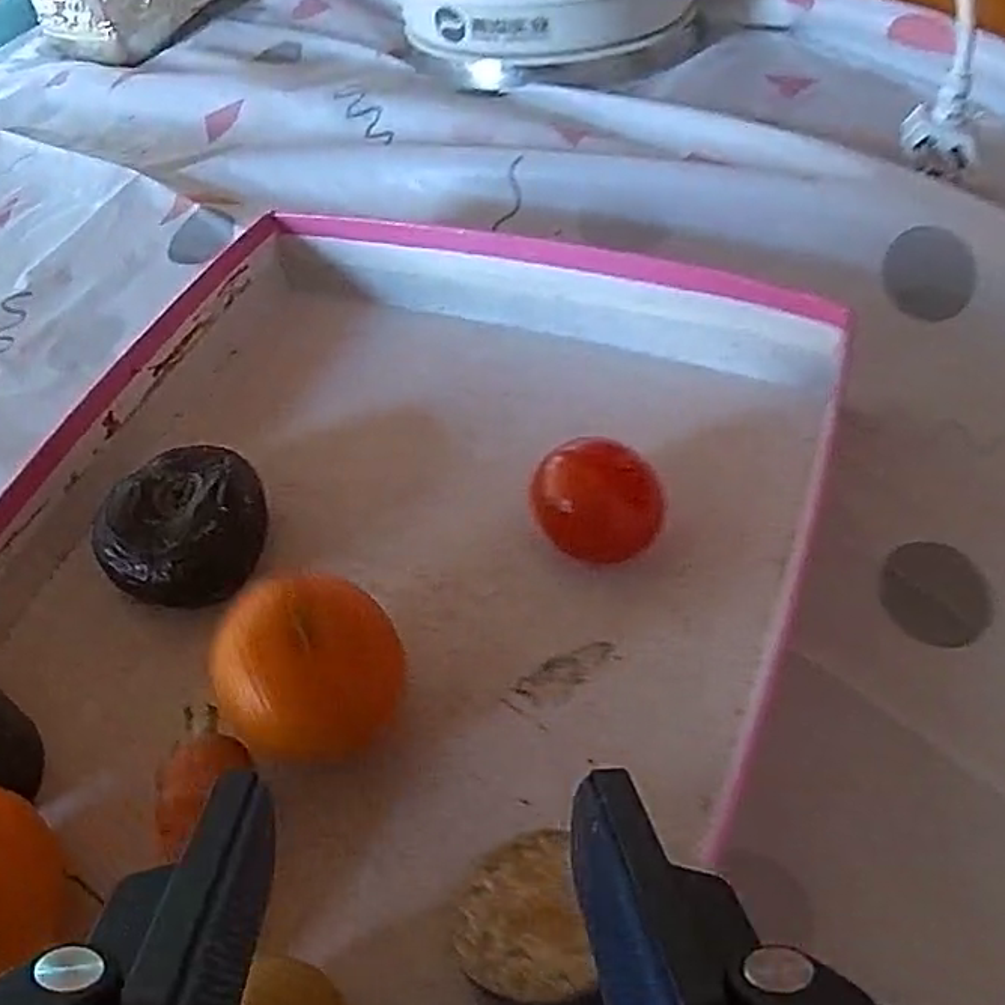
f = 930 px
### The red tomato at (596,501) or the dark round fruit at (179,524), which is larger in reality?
The dark round fruit

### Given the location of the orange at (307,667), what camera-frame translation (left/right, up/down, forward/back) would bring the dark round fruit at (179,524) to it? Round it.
Right 0.04 m / down 0.03 m / back 0.04 m

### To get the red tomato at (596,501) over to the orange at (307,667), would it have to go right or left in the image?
Left

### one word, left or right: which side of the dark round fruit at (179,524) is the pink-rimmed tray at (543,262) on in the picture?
Right

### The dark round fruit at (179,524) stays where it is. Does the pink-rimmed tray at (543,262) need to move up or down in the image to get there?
Down

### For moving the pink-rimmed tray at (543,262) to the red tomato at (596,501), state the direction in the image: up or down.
Down

